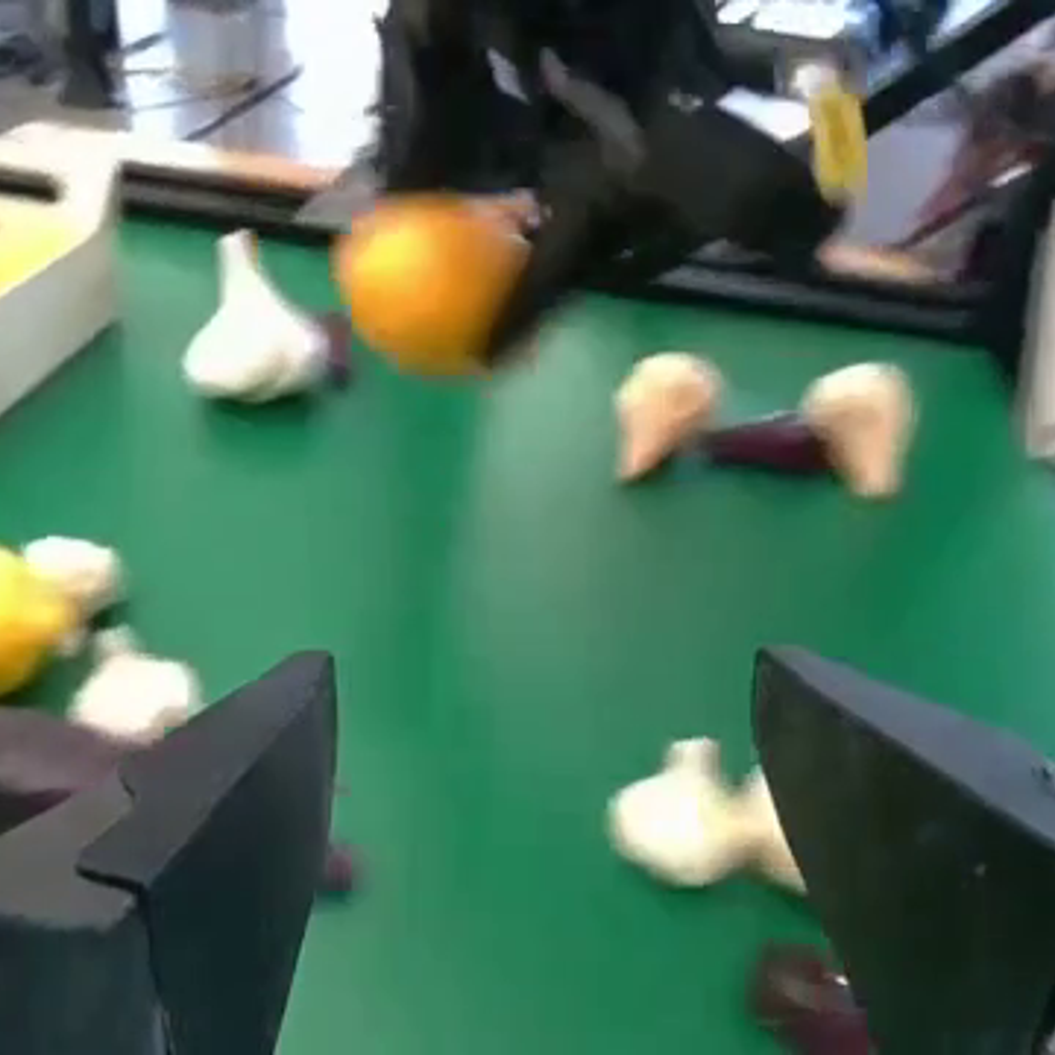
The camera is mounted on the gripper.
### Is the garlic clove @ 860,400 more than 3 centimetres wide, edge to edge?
Yes

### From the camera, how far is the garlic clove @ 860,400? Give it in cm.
45.6

